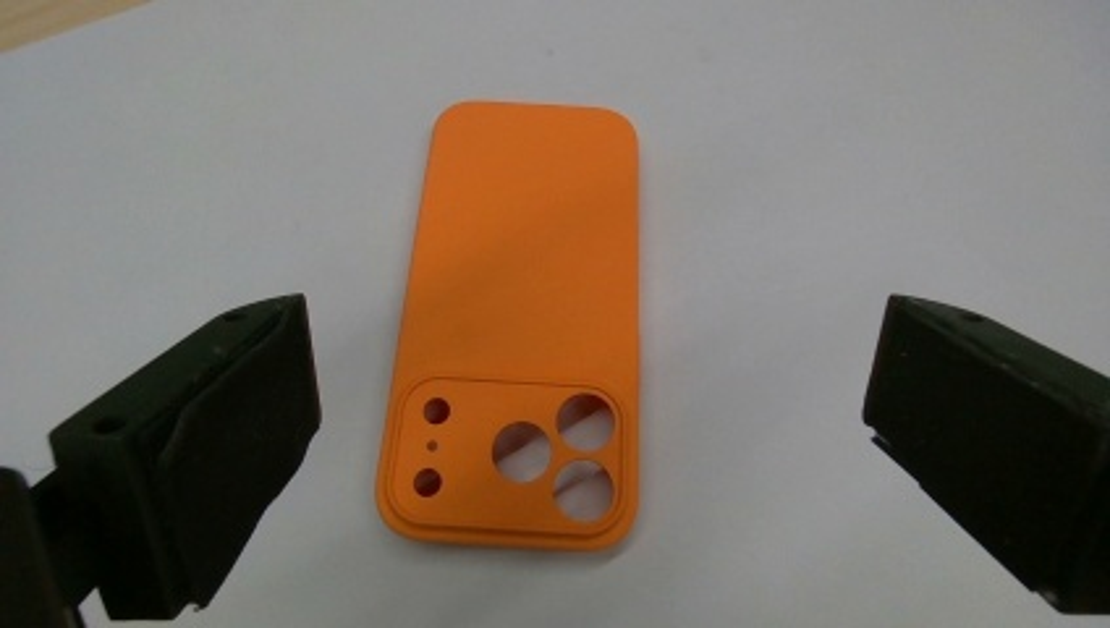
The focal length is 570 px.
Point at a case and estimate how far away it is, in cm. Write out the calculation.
Location: (524, 325)
Endpoints: (401, 319), (636, 331)
Size in the image = √((636 - 401)² + (331 - 319)²) = 235 px
True size ≈ 7.4 cm
Distance = focal length · true size / size in the image = 570 · 7.4 / 235 = 17.9 cm
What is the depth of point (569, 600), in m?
0.16
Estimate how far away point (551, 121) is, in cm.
20.9
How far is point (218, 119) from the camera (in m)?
0.22
